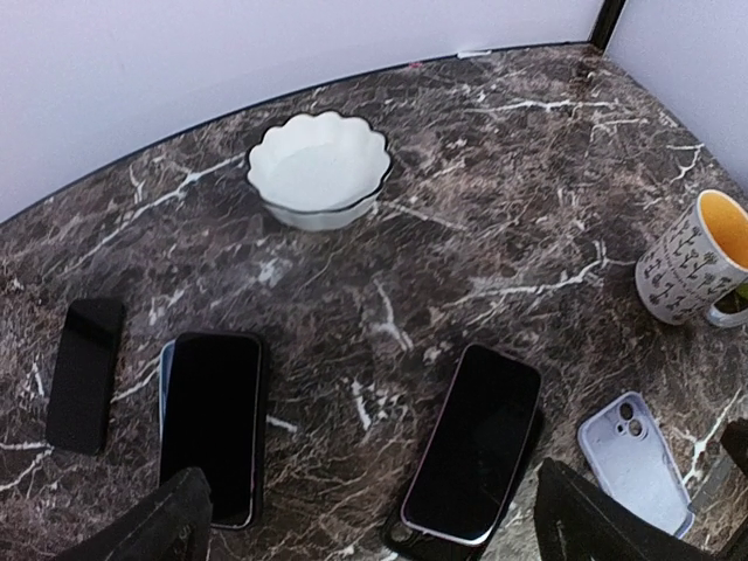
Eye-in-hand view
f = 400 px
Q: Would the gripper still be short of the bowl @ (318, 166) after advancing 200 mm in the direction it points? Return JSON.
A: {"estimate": true}
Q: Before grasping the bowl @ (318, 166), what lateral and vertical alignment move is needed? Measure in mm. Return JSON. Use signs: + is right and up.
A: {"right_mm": -52, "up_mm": 33}
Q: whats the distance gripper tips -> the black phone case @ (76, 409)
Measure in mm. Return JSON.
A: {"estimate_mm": 326}
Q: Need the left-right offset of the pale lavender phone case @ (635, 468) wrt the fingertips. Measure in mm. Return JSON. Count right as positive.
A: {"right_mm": 230}
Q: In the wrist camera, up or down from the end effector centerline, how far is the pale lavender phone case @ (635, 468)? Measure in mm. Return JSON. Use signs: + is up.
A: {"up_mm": -167}
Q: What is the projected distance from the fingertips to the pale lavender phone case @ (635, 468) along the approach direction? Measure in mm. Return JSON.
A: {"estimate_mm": 116}
